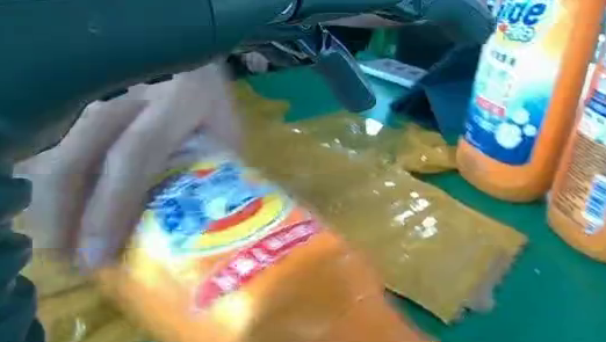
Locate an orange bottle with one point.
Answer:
[250,293]

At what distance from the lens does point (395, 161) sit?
0.43 metres

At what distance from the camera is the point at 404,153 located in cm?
44.7

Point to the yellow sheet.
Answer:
(411, 230)

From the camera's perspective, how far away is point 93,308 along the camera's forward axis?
10.28 inches

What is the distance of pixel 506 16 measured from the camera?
0.32m

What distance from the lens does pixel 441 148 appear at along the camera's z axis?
447 mm
